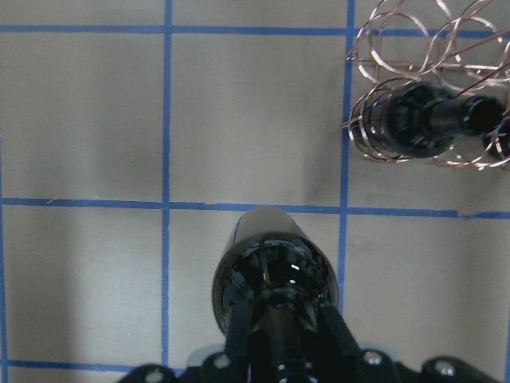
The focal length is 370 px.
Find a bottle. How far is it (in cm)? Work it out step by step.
Pixel: (415, 120)
Endpoints: (420, 157), (436, 84)
Span in the image = √((436 - 420)² + (157 - 84)²) = 75 px
Actual span ≈ 6.5 cm
Depth = focal length × actual span / span in the image = 370 × 6.5 / 75 = 32.1 cm
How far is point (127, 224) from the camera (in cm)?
51.5
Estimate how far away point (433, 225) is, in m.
0.499
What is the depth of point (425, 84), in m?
0.325
